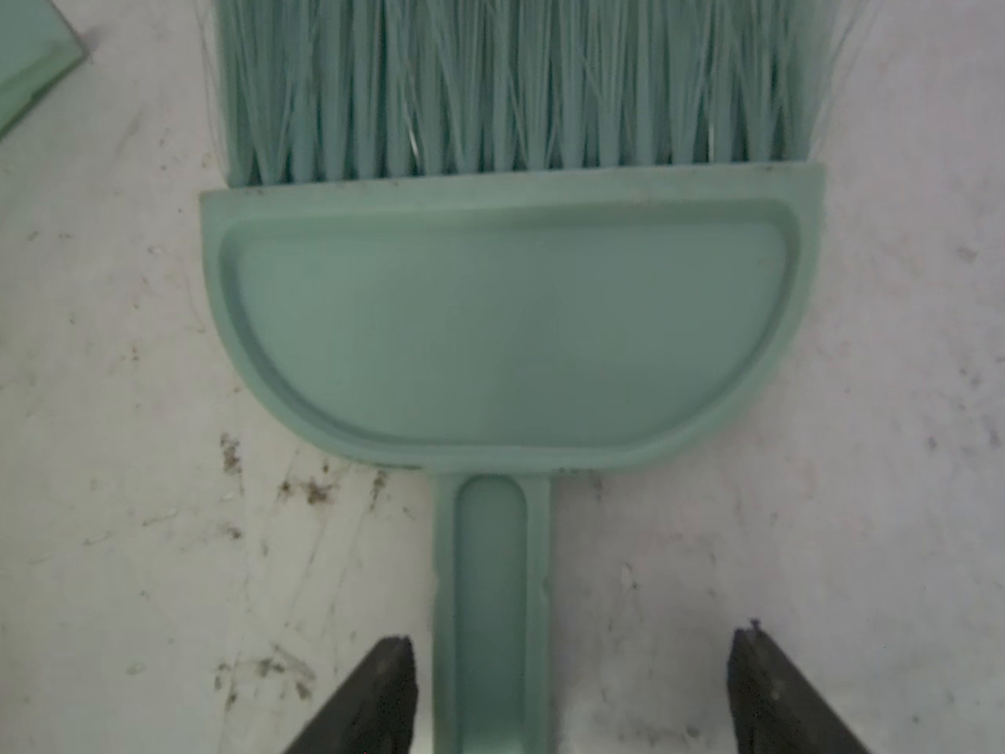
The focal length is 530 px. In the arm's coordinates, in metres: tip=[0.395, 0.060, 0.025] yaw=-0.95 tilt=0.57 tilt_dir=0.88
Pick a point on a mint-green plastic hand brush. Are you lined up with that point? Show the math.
Mint-green plastic hand brush: pixel (507, 328)
Going straight down, the gripper lands at: (567, 638)
Gap right in the image ≈ -0.011 m
Gap up in the image ≈ 0.057 m
Image right, in the arm's axes = (cos(yaw), sin(yaw)) = (cos(-0.95), sin(-0.95)) = (0.582, -0.813)
Image up, in the arm's axes = (-sin(yaw), cos(yaw)) = (0.813, 0.582)
Move = gap right × image right + gap up × image up = -0.011 × (0.582, -0.813) + 0.057 × (0.813, 0.582) = (0.040, 0.042) m
New position = tip + move = (0.395, 0.060) + (0.040, 0.042) = (0.435, 0.102) m
Length of the move = √(0.040² + 0.042²) = 0.058 m
Lined up (within 0.02 m)? 0.058 ≥ 0.02, so no
